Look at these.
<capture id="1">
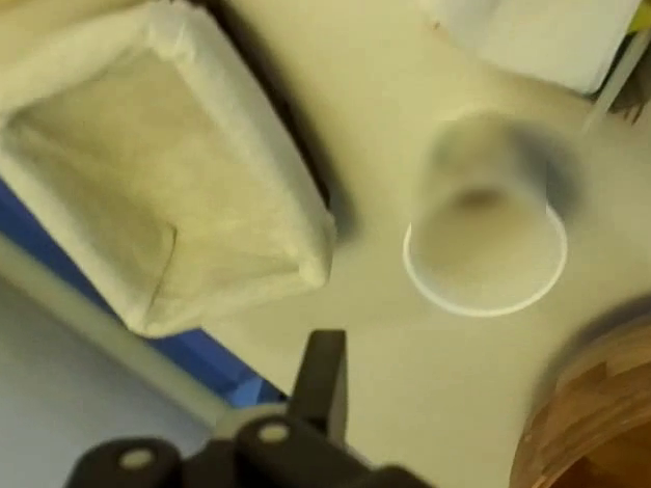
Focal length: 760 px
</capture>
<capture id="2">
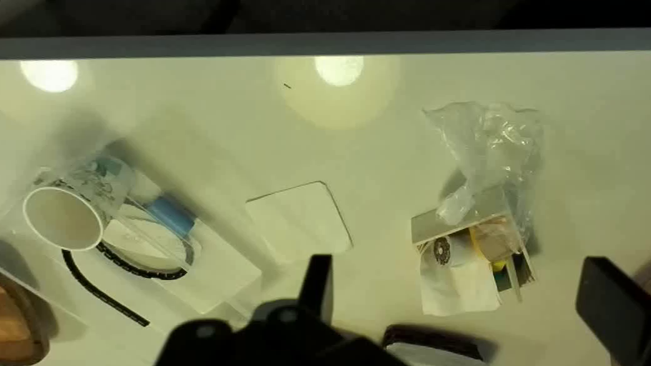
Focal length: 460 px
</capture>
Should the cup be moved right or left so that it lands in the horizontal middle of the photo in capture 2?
right
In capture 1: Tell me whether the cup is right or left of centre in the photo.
right
